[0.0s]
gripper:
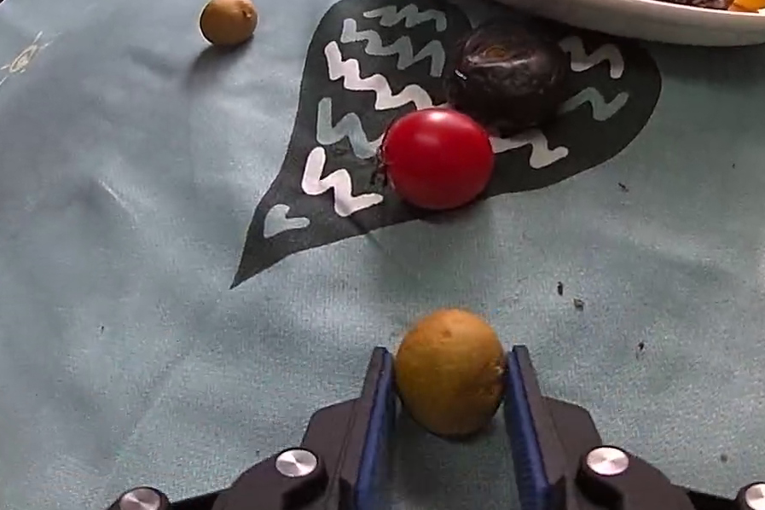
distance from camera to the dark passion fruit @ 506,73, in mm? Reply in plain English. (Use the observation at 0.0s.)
I'd estimate 165 millimeters.
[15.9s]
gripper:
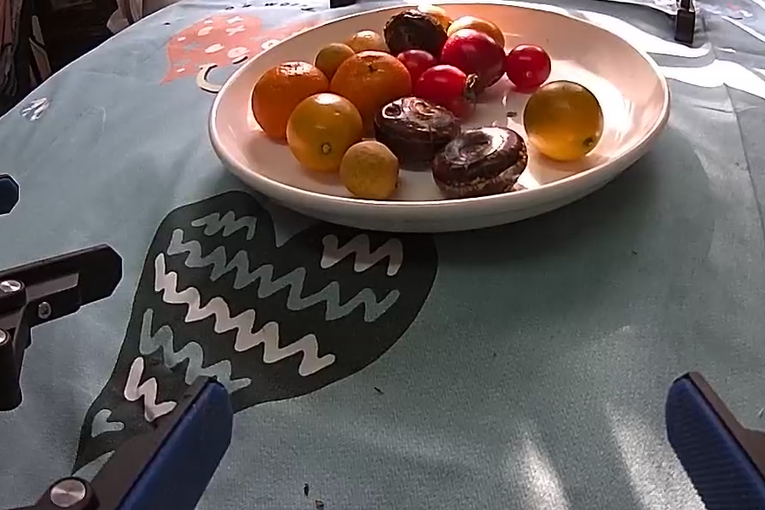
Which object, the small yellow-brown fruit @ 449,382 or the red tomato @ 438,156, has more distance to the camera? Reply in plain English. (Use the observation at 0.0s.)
That would be the red tomato.
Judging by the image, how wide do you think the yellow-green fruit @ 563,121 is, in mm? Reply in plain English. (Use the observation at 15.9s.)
Approximately 39 millimeters.
